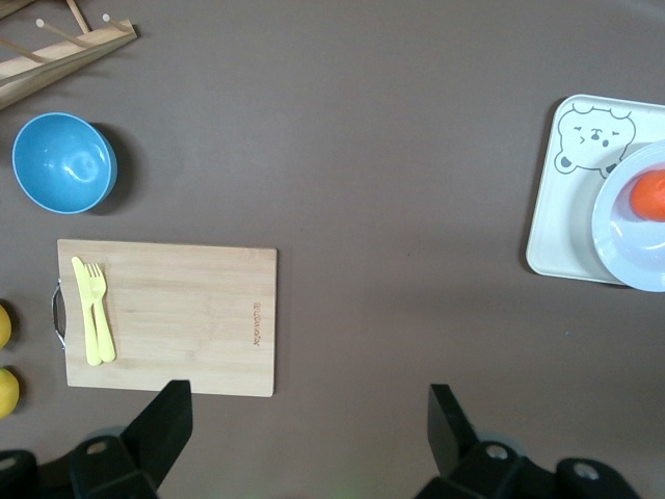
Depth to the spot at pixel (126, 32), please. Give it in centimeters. It's 55.4 centimeters away.
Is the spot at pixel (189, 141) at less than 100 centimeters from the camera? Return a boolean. True
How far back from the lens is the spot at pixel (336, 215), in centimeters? Its depth is about 61.1 centimeters.
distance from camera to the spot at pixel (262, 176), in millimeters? That's 601 millimeters.
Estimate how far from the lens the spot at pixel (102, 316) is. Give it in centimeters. The depth is 61.8 centimeters.
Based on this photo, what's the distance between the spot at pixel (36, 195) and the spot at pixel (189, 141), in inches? The distance is about 8.8 inches.
